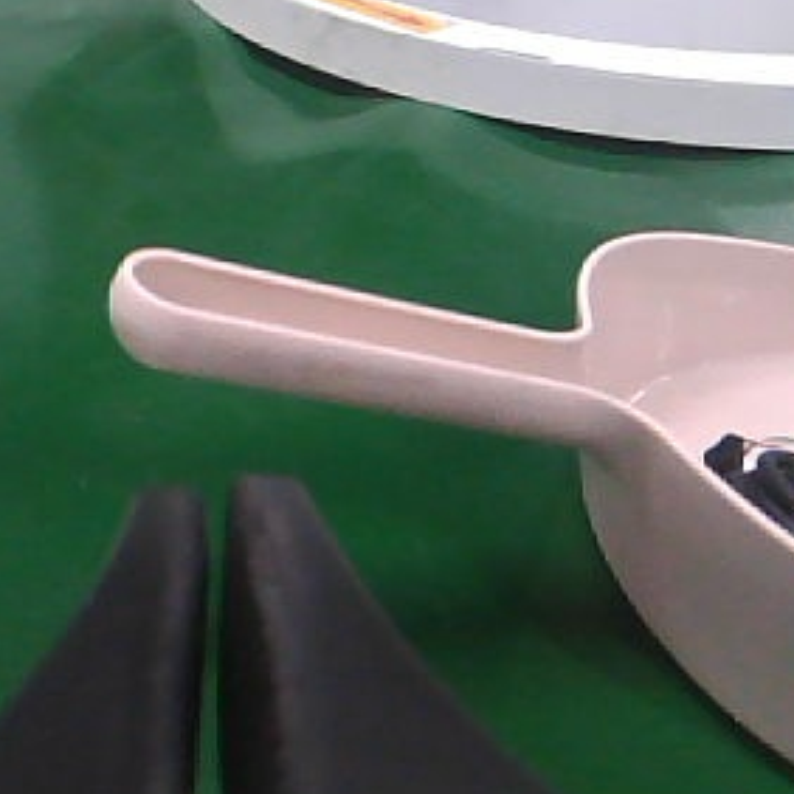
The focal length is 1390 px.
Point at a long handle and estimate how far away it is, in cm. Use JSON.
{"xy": [195, 316], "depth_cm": 30.2}
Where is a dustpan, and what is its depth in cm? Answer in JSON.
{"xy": [708, 339], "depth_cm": 45.0}
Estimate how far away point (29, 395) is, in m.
0.437
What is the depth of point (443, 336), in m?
0.335
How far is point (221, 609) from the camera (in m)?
0.102
